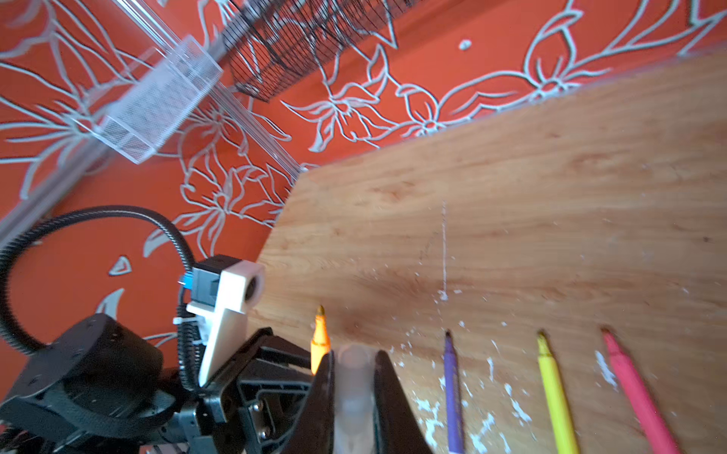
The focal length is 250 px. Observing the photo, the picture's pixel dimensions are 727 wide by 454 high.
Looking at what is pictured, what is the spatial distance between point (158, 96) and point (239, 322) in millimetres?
505

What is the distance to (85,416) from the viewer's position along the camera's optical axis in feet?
0.588

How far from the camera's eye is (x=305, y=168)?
3.006 ft

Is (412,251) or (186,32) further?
(186,32)

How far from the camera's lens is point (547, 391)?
255mm

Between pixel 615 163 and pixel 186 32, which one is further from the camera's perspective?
pixel 186 32

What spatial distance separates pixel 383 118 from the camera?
2.126ft

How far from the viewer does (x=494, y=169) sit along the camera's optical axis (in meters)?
0.444

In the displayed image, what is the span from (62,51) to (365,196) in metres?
0.675

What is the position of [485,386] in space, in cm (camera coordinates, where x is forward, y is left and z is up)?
(29.4, -15.1, -18.1)

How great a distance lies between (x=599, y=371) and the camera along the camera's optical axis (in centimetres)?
24.9

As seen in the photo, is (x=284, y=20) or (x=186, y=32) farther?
(x=186, y=32)

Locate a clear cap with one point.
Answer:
(354,384)

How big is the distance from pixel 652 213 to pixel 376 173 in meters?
0.462

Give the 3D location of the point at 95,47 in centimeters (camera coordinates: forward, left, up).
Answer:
(54.8, 55.9, 34.8)

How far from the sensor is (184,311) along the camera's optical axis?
19.9 centimetres

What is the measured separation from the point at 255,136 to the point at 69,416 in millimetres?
758

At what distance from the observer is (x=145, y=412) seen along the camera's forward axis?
0.203 metres
